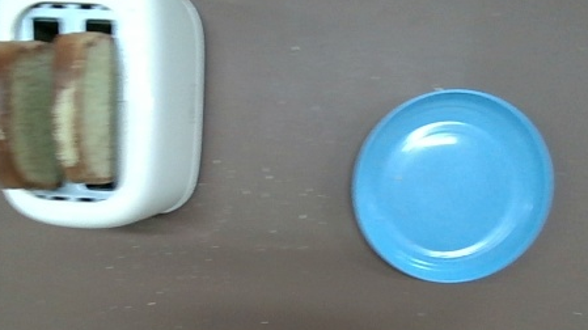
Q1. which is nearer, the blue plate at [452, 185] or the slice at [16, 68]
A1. slice

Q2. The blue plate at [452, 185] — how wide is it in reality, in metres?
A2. 0.202

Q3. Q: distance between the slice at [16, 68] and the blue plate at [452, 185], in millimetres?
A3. 414

